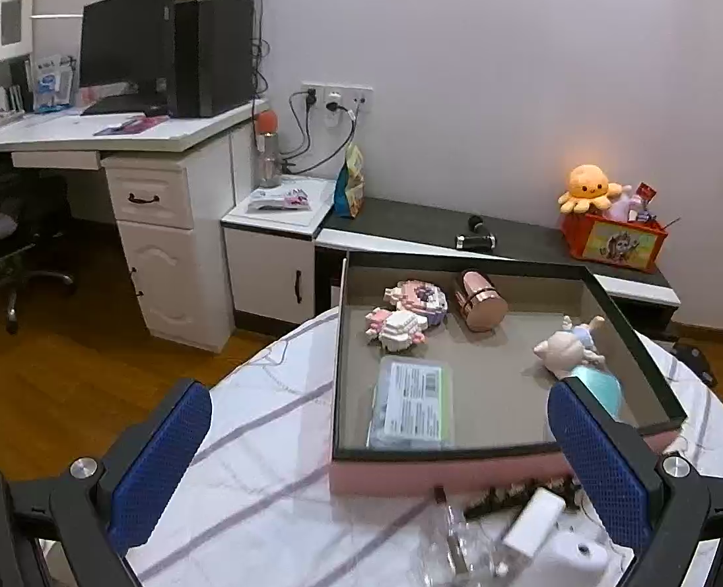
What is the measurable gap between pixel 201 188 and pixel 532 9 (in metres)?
1.142

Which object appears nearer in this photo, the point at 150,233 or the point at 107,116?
the point at 150,233

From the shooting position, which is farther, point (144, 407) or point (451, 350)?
point (144, 407)

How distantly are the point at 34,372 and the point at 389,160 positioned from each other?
1.519m

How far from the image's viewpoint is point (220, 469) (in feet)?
0.869

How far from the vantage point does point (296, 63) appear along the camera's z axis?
1.216m

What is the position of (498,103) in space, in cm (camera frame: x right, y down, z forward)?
(44.4, -61.1, 116.4)

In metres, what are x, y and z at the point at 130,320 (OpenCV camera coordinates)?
(-0.891, 0.119, 1.392)

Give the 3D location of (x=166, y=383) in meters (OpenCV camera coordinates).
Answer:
(-0.628, 0.298, 1.186)

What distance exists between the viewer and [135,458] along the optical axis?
72 mm

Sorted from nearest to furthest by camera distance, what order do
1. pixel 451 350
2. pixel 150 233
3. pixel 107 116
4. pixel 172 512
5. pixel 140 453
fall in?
pixel 140 453 → pixel 172 512 → pixel 451 350 → pixel 150 233 → pixel 107 116

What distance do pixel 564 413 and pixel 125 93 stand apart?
5.700ft

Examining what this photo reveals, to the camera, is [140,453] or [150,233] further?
[150,233]

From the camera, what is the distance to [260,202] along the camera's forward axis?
1.239 metres

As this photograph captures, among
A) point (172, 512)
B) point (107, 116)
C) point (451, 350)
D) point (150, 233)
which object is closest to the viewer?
point (172, 512)

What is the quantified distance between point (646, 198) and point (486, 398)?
1290mm

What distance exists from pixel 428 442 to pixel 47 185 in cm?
180.8

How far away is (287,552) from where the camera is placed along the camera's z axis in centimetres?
22.0

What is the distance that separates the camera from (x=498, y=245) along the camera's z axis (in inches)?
47.45

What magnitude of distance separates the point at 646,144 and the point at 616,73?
281mm

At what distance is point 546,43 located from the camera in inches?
39.73

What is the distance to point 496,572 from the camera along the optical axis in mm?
204

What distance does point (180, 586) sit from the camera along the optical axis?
0.187m
